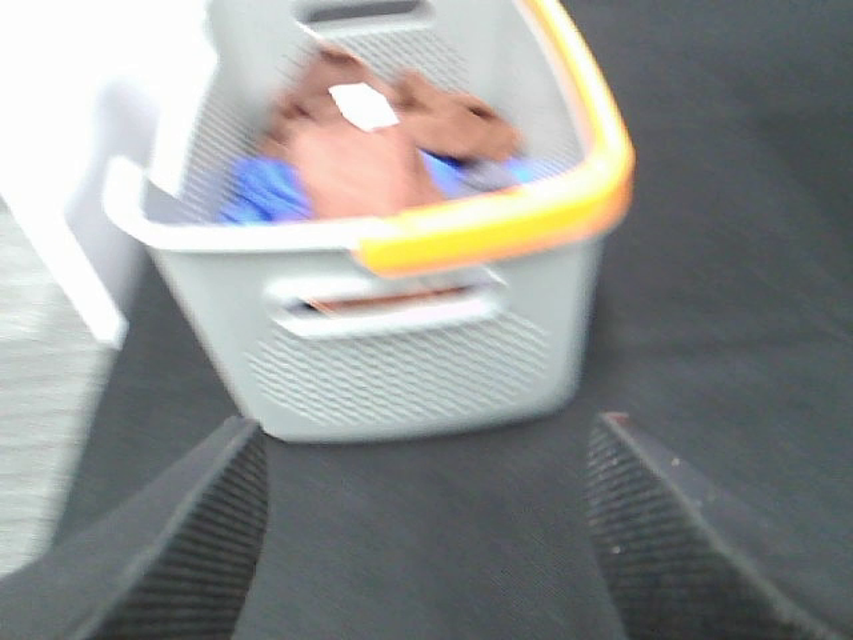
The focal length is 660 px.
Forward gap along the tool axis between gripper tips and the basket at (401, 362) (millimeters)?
238 millimeters more.

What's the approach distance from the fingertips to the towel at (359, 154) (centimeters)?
About 39.1 centimeters along the axis.

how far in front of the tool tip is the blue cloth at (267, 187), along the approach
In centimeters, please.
The blue cloth at (267, 187): 41.3 centimeters.

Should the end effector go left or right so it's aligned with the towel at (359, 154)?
left

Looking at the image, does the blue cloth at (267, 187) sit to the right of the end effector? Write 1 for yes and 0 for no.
0

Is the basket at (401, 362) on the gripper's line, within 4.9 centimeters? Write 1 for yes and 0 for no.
0

